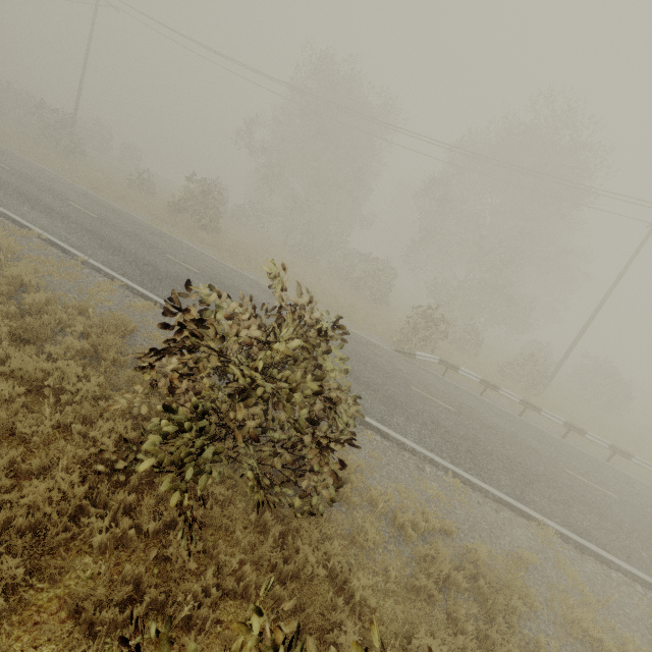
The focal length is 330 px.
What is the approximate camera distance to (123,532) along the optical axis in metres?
4.21

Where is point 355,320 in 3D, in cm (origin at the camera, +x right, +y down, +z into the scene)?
(160, -31, 1798)

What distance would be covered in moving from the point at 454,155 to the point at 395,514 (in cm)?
2847

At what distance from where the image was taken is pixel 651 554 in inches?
344

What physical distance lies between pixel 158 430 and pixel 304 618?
114 inches

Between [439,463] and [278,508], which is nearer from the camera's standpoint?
[278,508]

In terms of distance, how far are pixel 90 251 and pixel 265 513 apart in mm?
11096

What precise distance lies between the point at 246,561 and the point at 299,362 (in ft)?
9.64

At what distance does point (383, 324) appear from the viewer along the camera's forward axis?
20.1 m

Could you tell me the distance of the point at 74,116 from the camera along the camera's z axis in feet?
86.2

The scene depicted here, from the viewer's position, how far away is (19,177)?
50.8 ft

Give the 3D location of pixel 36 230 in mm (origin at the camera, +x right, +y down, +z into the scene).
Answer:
(-9655, -3173, 10859)

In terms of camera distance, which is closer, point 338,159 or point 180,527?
point 180,527

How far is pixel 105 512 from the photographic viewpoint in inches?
176

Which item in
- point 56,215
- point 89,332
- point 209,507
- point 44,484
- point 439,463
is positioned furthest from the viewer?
point 56,215

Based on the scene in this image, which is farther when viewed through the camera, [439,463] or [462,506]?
[439,463]

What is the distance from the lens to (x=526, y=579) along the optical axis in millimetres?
6398

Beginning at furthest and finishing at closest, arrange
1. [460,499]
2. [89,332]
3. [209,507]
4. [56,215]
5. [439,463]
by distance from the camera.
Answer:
[56,215], [439,463], [460,499], [89,332], [209,507]

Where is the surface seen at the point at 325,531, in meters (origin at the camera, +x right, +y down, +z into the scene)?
(-0.01, 3.29, 5.23)

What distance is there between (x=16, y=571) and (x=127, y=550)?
1291 millimetres

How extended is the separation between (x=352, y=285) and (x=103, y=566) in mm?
22222

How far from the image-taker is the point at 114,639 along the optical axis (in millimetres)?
3467

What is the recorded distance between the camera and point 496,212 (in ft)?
89.9
